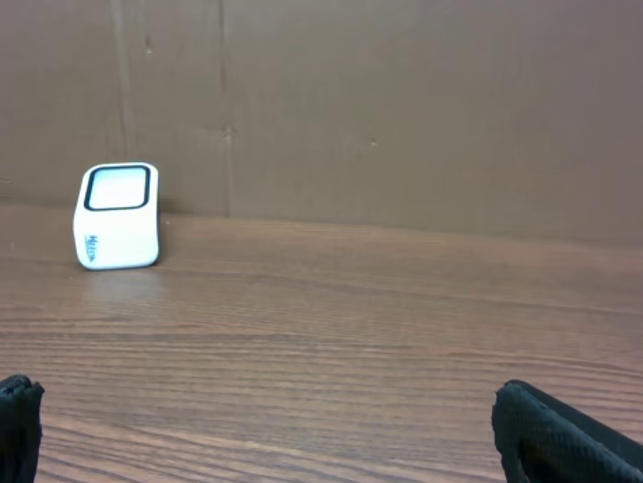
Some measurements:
depth of pixel (515, 405)
Give it in meters. Format: JSON
Answer: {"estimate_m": 0.091}
For this image, determine the depth of pixel (35, 280). Give it in meters. Format: JSON
Answer: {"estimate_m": 0.467}
From the camera, how far is pixel (243, 416)? Give it in meters. Format: JSON
Answer: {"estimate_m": 0.325}
